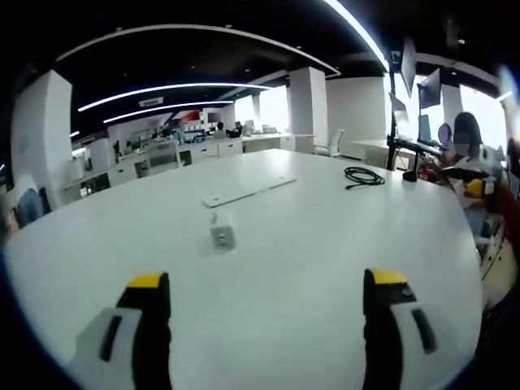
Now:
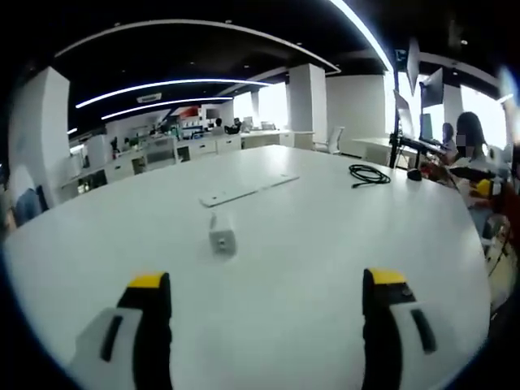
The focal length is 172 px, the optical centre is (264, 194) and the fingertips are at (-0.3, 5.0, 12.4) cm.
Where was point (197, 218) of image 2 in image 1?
[198, 218]
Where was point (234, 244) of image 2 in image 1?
[234, 244]
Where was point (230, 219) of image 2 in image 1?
[230, 219]
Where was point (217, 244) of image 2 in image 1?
[217, 243]
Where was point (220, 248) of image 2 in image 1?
[220, 247]
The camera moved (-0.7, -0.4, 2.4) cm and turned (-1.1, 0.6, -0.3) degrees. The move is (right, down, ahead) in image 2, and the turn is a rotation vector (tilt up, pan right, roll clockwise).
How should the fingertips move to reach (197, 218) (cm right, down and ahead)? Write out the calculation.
Same point in image 1: (198, 218)
Lens distortion: small
With the camera's turn undone = (198, 218) rotated by (1.1, -0.6, 0.3) degrees = (196, 214)
Parallax in y = 214 − 218 = -4 px, too small to triangulate
Depth ≈ 31.7 cm
Right of the camera ≈ -13.0 cm
Down from the camera ≈ 4.6 cm
Offset = (right, down, depth) − fingertips = (-13.0, 4.6, 31.7) − (-0.3, 5.0, 12.4) = (-12.7, -0.4, 19.3) cm
Between the fingers? no
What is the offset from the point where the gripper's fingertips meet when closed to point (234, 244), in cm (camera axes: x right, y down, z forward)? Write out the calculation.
Same point in image 1: (234, 244)
Lens distortion: small
With the camera's turn undone = (234, 244) rotated by (1.1, -0.6, 0.3) degrees = (232, 240)
Parallax in y = 240 − 244 = -4 px, too small to triangulate
Depth ≈ 22.2 cm
Right of the camera ≈ -4.0 cm
Down from the camera ≈ 6.6 cm
Offset = (right, down, depth) − fingertips = (-4.0, 6.6, 22.2) − (-0.3, 5.0, 12.4) = (-3.7, 1.6, 9.8) cm
Between the fingers? no
